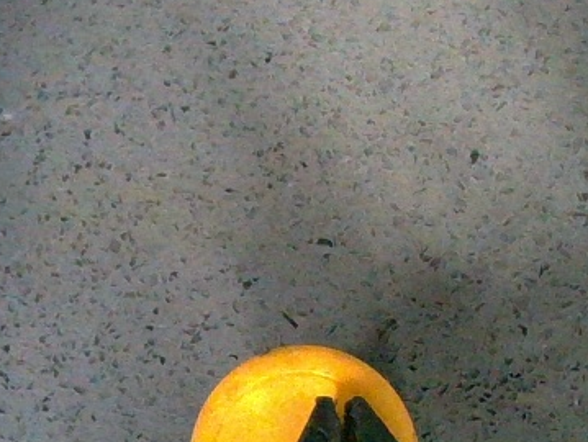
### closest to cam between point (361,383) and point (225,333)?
point (361,383)

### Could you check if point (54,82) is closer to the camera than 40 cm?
yep

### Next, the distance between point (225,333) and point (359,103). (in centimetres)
7.7

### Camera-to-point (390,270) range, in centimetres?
17.6

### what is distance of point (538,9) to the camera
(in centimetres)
19.3

